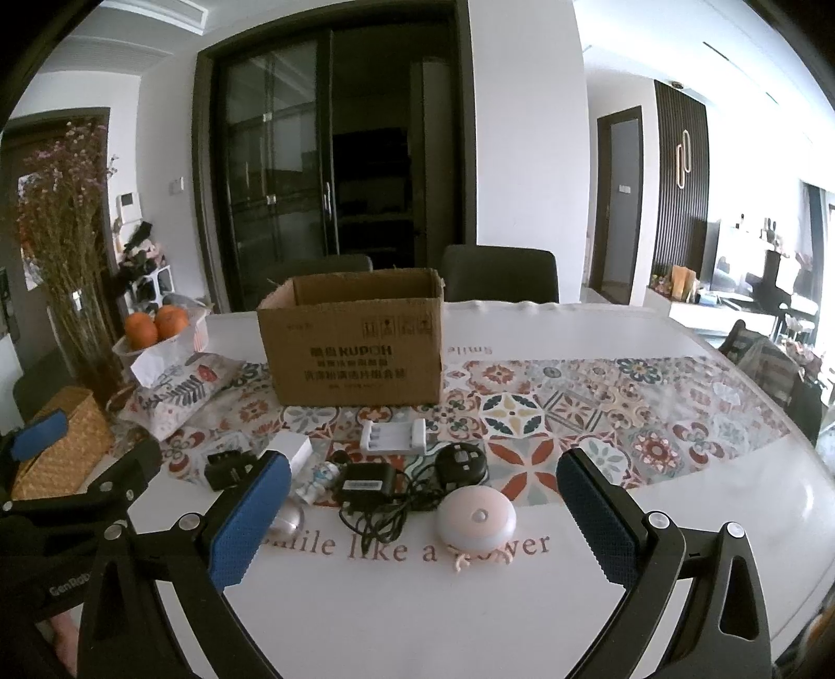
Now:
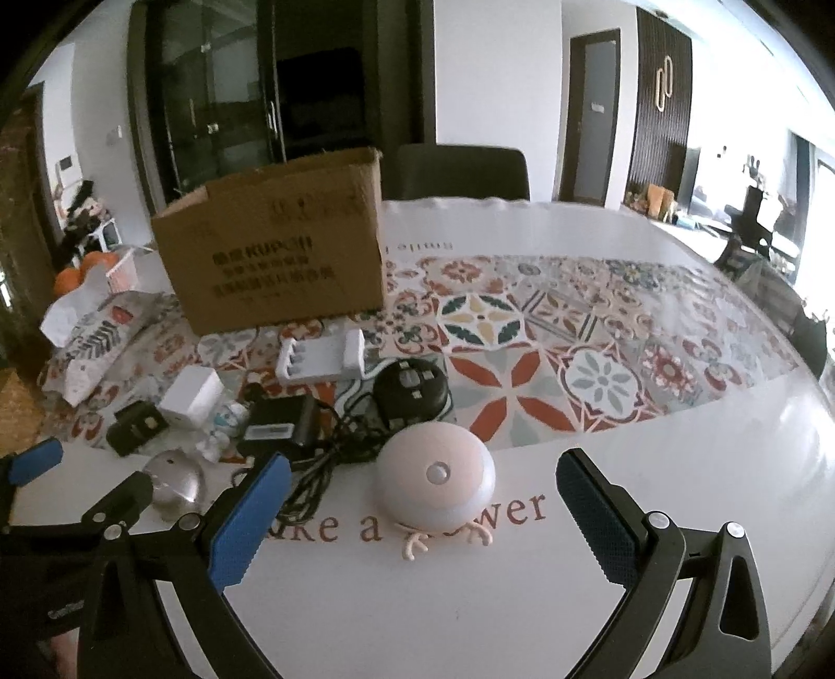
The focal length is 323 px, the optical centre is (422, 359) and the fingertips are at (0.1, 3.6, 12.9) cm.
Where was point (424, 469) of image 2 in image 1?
[470, 513]
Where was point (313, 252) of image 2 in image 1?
[392, 357]
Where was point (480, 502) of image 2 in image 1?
[506, 534]
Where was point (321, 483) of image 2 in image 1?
[401, 519]
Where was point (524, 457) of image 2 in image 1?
[536, 512]
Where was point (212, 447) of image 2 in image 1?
[310, 493]
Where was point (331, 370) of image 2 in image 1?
[401, 447]
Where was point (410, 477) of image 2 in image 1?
[460, 518]
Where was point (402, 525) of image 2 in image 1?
[452, 548]
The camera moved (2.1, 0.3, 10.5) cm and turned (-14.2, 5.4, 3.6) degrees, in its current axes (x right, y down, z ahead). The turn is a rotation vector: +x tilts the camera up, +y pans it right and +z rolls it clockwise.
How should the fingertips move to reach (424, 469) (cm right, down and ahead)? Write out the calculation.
In image 1: (470, 513)
Lens distortion: too large to triangulate
Estimated depth ≈ 16.5 cm
Right of the camera ≈ 0.1 cm
Down from the camera ≈ 5.8 cm
From the fingertips = (right, down, depth) - fingertips = (0.1, 5.8, 16.5) - (0.1, 3.6, 12.9) = (0.0, 2.2, 3.6) cm
Would the fingertips close on that exact spot? no
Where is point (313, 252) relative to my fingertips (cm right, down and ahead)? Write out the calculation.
In image 1: (392, 357)
Lens distortion: too large to triangulate
Estimated depth ≈ 25.9 cm
Right of the camera ≈ -9.5 cm
Down from the camera ≈ -9.4 cm
From the fingertips = (right, down, depth) - fingertips = (-9.5, -9.4, 25.9) - (0.1, 3.6, 12.9) = (-9.6, -13.0, 13.0) cm
Would the fingertips close on that exact spot? no
